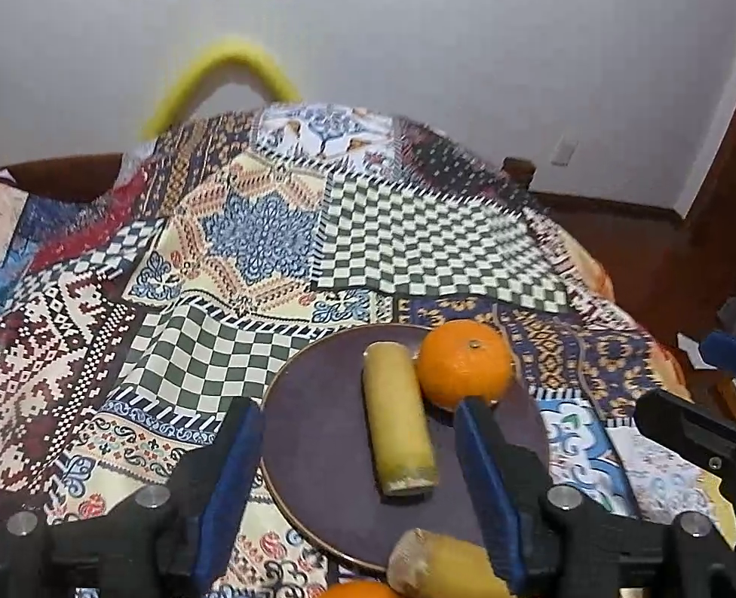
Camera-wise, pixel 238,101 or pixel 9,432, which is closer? Pixel 9,432 is nearer.
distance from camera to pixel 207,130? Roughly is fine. Close to 0.6 m.
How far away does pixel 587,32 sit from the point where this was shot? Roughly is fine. Close to 1.3 m.
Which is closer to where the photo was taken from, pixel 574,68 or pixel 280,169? That's pixel 280,169.
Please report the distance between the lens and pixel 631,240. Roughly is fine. Around 1.8 m.
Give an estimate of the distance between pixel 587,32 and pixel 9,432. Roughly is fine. My estimate is 1.8 m.
